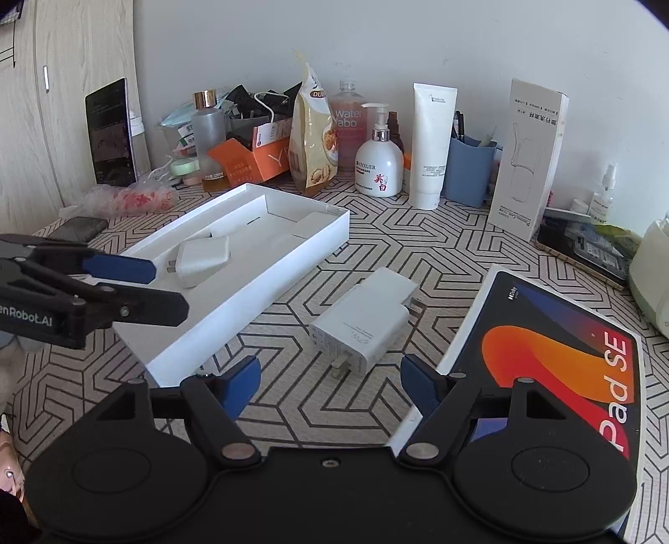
Input: Distance of the Pad SE box lid @ column 556, row 368 relative to the counter @ column 376, row 234, in meters? Just the number.
Output: 0.261
Input: Between the Pad SE box lid @ column 556, row 368 and the counter @ column 376, row 234, which is at greater depth?
Output: counter
Input: Tell me: the point at column 211, row 91 or the point at column 149, row 105, which is nearer the camera?
Output: point at column 211, row 91
Input: Give me the range from the camera to the point at column 304, row 390. Measure in meters. Just the number.
Output: 0.214
